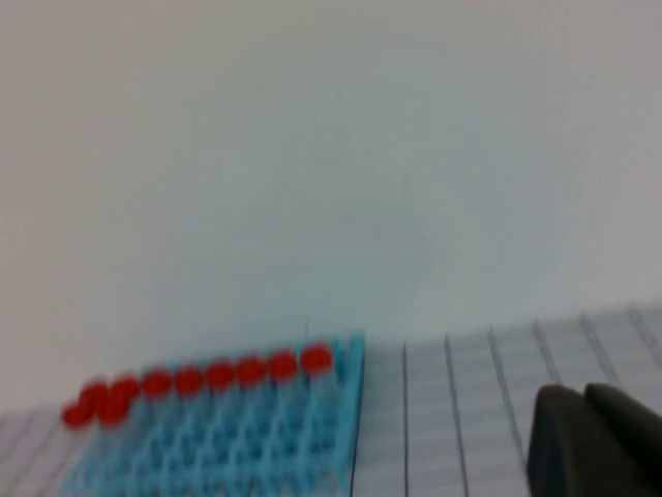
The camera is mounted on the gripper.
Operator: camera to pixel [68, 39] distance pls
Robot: Roughly 61.1 centimeters.
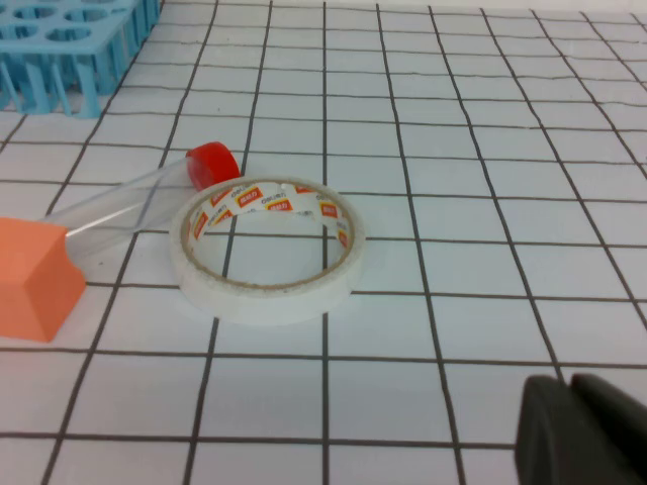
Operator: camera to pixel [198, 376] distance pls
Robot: Roughly 24.6 centimeters.
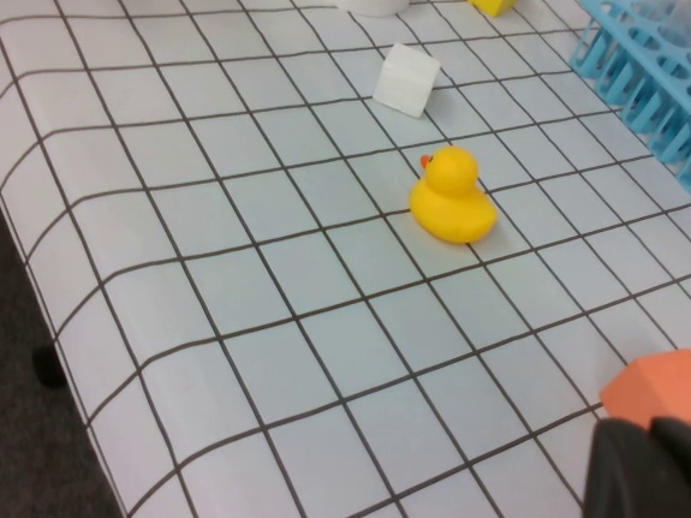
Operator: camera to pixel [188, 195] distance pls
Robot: Roughly 38.2 centimeters.
